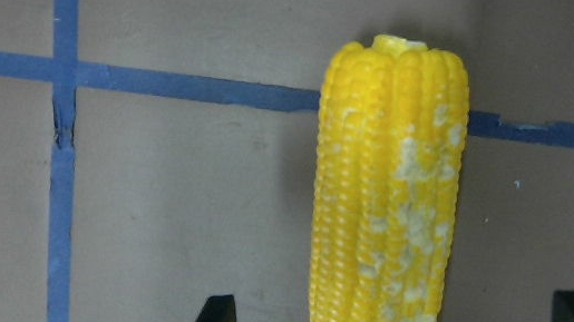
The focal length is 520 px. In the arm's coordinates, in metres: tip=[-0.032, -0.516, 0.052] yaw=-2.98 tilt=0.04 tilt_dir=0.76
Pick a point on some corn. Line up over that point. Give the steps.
Corn: pixel (395, 95)
Where the gripper would land: (388, 291)
Gap right in the picture ≈ 0.003 m
Gap up in the picture ≈ 0.064 m
Picture right, in the arm's axes = (cos(yaw), sin(yaw)) = (cos(-2.98), sin(-2.98)) = (-0.987, -0.161)
Picture up, in the arm's axes = (-sin(yaw), cos(yaw)) = (0.161, -0.987)
Move = gap right × picture right + gap up × picture up = 0.003 × (-0.987, -0.161) + 0.064 × (0.161, -0.987) = (0.007, -0.064) m
New position = tip + move = (-0.032, -0.516) + (0.007, -0.064) = (-0.025, -0.580) m
Distance to move = √(0.007² + (-0.064)²) = 0.064 m
Lined up already (within 0.02 m)? 0.064 ≥ 0.02, so no
